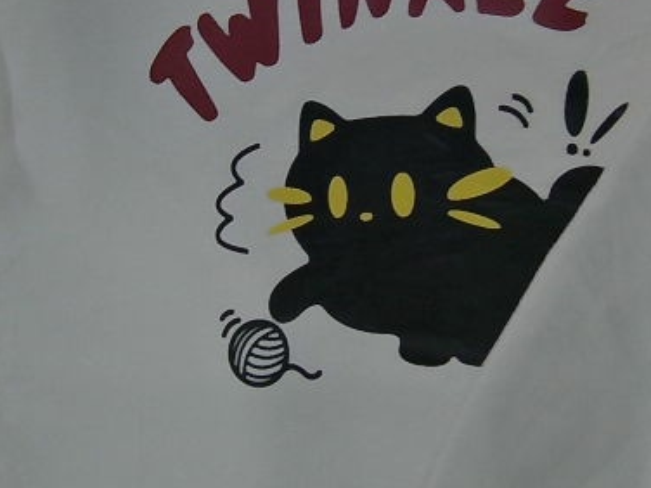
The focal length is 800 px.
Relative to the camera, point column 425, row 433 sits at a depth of 357 millimeters.
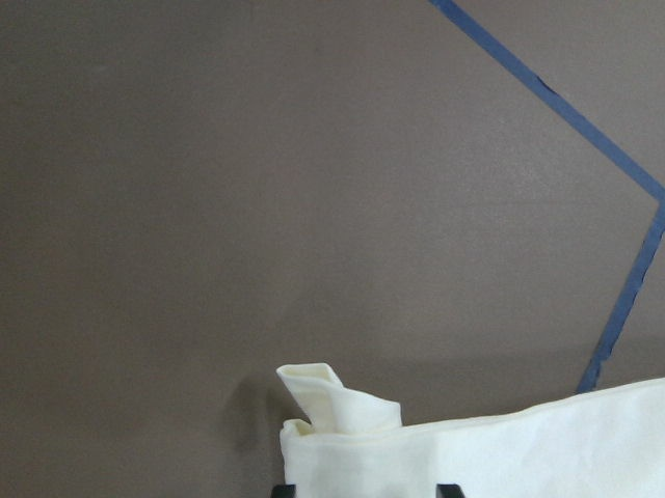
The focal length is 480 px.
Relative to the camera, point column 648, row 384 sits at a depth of 221 millimeters.
